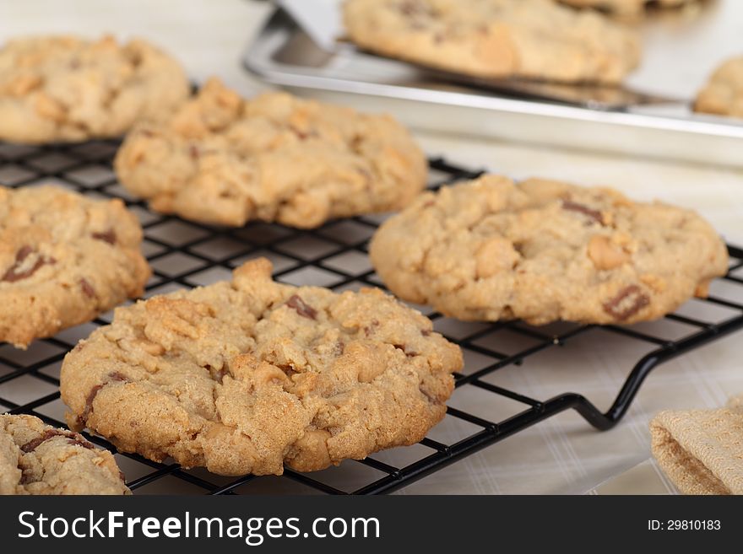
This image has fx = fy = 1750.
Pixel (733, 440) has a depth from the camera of 13 in.
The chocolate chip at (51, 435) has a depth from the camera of 13 in.
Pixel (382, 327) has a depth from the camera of 15 in.
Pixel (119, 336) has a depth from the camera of 14 in.
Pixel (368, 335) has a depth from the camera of 15 in.
